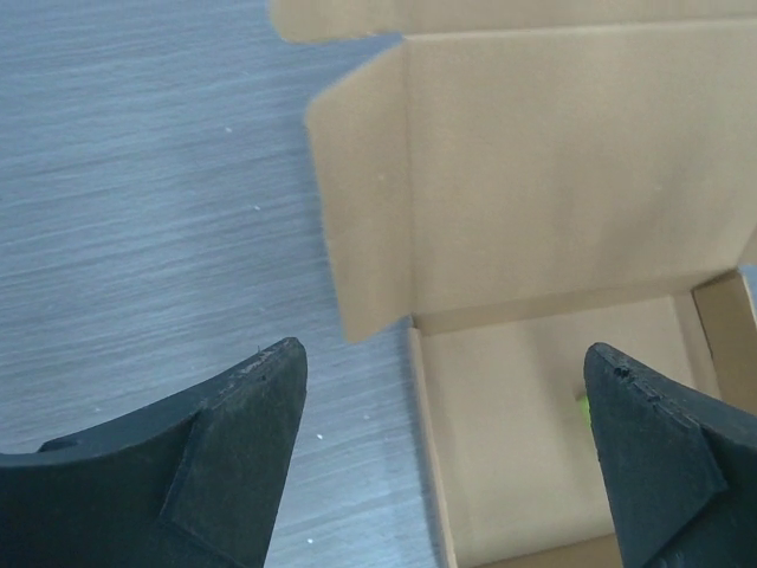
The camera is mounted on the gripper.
In the gripper's forward direction, the gap from the tips to the paper box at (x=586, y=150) measures 0.159 m.
Compared with the fingertips, the paper box sits off to the side by 0.078 m to the right.
